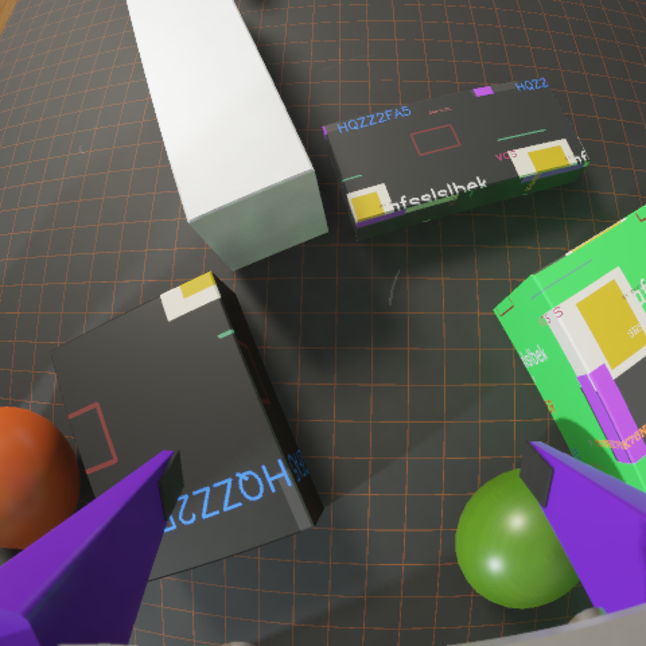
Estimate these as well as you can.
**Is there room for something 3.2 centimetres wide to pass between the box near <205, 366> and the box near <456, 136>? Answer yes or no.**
yes

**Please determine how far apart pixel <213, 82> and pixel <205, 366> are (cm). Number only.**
11.5

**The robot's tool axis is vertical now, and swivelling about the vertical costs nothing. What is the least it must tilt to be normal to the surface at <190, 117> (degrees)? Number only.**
0

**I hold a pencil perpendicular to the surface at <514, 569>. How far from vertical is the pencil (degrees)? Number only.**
26

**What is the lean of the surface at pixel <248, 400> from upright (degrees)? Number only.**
90

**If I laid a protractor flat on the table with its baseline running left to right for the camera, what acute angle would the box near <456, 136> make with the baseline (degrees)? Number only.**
16

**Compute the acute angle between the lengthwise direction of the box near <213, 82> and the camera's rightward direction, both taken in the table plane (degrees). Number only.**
68

